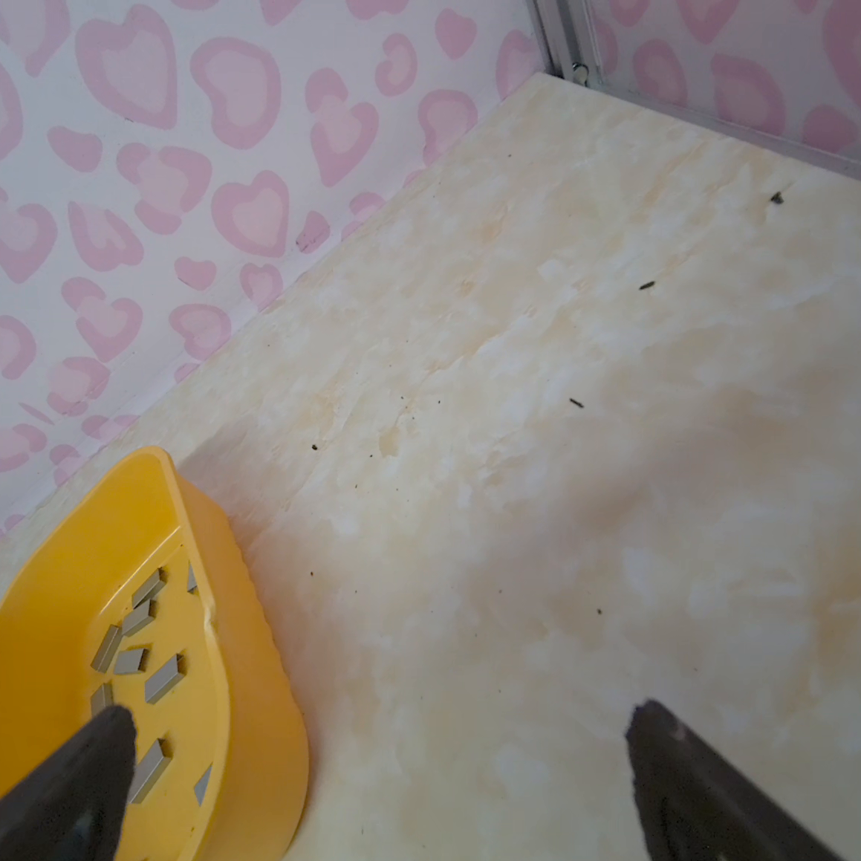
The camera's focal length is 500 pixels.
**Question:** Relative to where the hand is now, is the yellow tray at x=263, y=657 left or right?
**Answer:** left

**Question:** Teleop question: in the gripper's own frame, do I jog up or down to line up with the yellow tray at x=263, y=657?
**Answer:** down

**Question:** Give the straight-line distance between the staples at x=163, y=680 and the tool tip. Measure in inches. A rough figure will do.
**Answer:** ~9 inches

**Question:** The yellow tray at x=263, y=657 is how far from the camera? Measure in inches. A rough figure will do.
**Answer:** ~9 inches

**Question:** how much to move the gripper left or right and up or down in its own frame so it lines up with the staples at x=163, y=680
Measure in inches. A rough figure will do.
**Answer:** left: 5 inches, down: 6 inches

